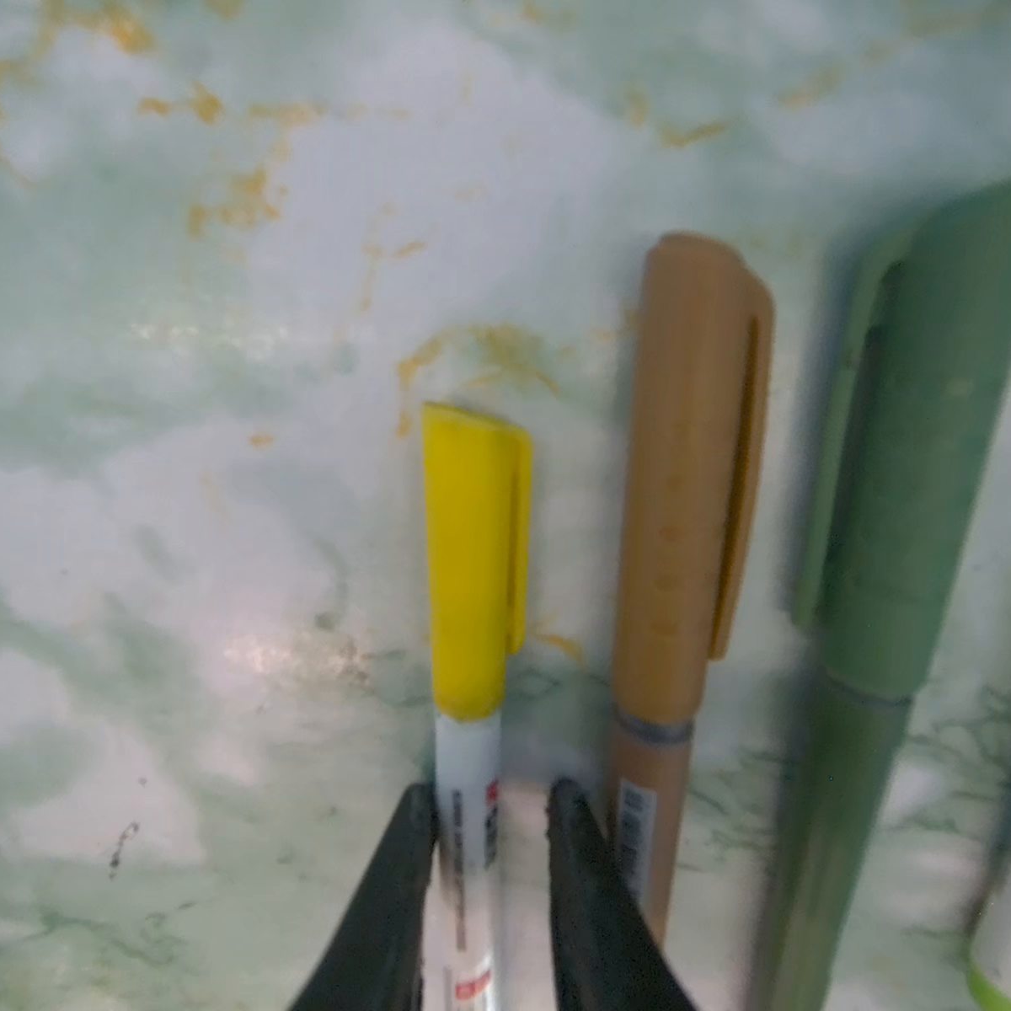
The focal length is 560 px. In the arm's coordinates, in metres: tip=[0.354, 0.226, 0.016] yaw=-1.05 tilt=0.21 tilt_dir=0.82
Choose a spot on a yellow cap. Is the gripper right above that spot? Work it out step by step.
Yellow cap: at (474, 560)
Spot straight below the gripper: (481, 813)
Gap right in the picture ≈ -0.001 m
Gap up in the picture ≈ 0.045 m
Picture right, in the arm's axes = (cos(yaw), sin(yaw)) = (cos(-1.05), sin(-1.05)) = (0.498, -0.867)
Picture up, in the arm's axes = (-sin(yaw), cos(yaw)) = (0.867, 0.498)
Move = gap right × picture right + gap up × picture up = -0.001 × (0.498, -0.867) + 0.045 × (0.867, 0.498) = (0.039, 0.023) m
Target = tip + move = (0.354, 0.226) + (0.039, 0.023) = (0.393, 0.249) m
Distance to move = √(0.039² + 0.023²) = 0.045 m
Lined up (within 0.02 m)? 0.045 ≥ 0.02, so no
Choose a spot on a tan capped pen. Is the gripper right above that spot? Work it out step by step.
Tan capped pen: at (682, 490)
Spot straight below the gripper: (481, 813)
Gap right in the picture ≈ 0.025 m
Gap up in the picture ≈ 0.056 m
Picture right, in the arm's axes = (cos(yaw), sin(yaw)) = (cos(-1.05), sin(-1.05)) = (0.498, -0.867)
Picture up, in the arm's axes = (-sin(yaw), cos(yaw)) = (0.867, 0.498)
Move = gap right × picture right + gap up × picture up = 0.025 × (0.498, -0.867) + 0.056 × (0.867, 0.498) = (0.061, 0.006) m
Target = tip + move = (0.354, 0.226) + (0.061, 0.006) = (0.415, 0.232) m
Distance to move = √(0.061² + 0.006²) = 0.061 m
Lined up (within 0.02 m)? 0.061 ≥ 0.02, so no
